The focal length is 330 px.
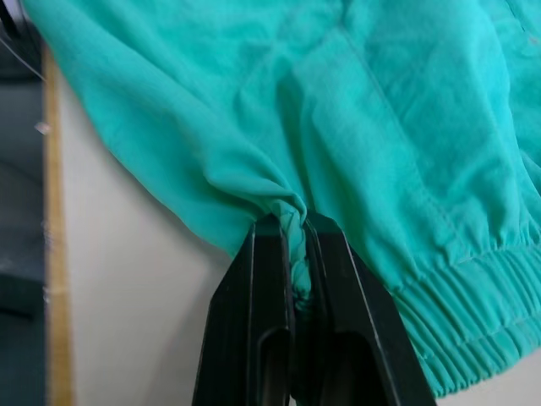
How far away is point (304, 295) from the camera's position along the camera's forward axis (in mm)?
70

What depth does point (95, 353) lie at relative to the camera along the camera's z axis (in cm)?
9.4

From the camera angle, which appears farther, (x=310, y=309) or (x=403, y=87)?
(x=403, y=87)

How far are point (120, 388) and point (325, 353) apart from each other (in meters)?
0.064

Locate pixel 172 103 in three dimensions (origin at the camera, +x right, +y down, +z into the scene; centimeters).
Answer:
(-3.1, -3.0, 10.5)

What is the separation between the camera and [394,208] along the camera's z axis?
96mm

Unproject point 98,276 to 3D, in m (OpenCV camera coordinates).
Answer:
(-0.053, 0.024, 0.102)

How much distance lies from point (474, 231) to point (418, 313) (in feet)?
0.096

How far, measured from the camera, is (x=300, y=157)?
106mm

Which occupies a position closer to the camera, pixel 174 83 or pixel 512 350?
pixel 512 350

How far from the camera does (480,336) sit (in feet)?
0.267

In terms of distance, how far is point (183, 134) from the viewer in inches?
4.04

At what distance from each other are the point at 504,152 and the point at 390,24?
0.192ft

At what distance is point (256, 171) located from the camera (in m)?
0.098

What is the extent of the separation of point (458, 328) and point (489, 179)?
45 millimetres

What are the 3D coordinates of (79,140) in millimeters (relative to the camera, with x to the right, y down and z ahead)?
(-65, -20, 112)

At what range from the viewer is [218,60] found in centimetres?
12.3

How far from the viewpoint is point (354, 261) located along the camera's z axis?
70mm
